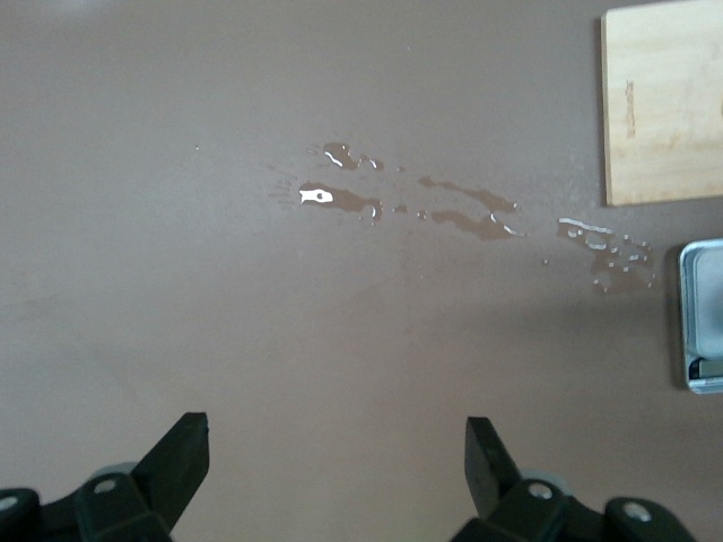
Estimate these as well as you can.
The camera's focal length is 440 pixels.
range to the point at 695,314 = 558 mm
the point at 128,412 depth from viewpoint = 665 mm
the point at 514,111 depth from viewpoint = 573 mm
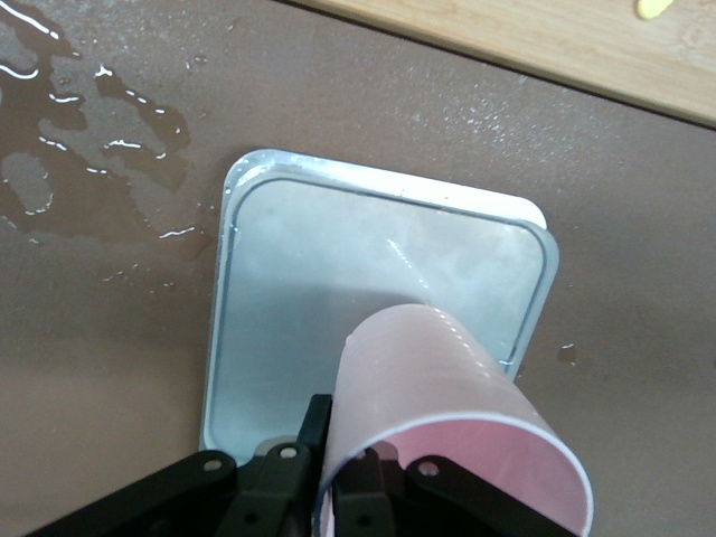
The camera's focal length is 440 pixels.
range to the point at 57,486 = 251 mm
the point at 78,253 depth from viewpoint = 205 mm
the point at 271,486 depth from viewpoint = 98 mm
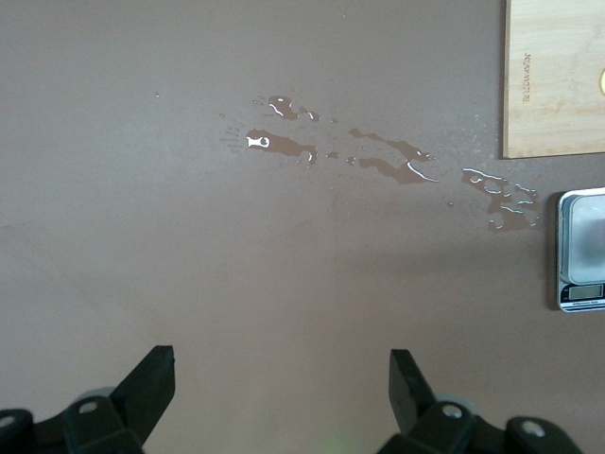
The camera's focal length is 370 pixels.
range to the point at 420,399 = 114 mm
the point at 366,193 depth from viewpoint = 601 mm
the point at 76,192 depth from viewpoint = 607 mm
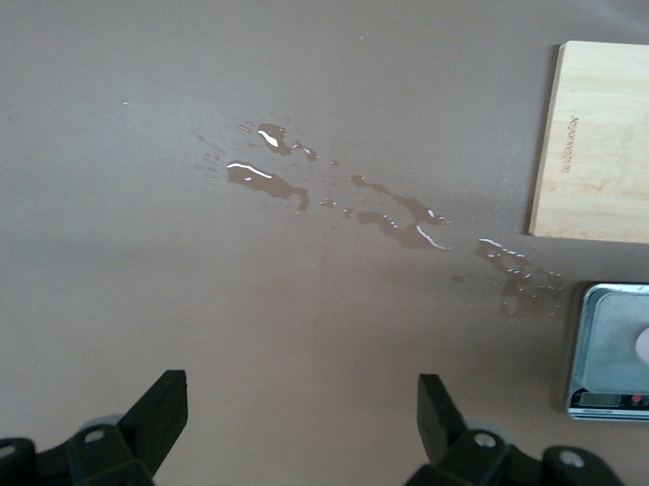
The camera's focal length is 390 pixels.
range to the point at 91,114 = 510 mm
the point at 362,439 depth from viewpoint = 599 mm
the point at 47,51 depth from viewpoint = 495 mm
